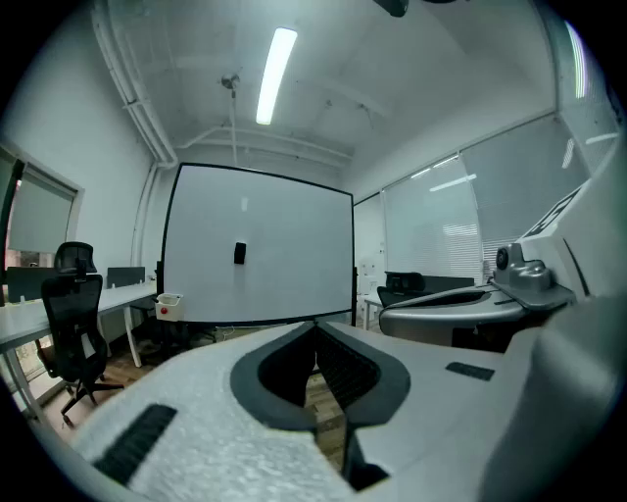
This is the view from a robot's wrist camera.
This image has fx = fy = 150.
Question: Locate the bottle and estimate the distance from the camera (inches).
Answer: No bottle in view

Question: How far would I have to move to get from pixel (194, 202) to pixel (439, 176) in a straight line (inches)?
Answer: 93.6 inches

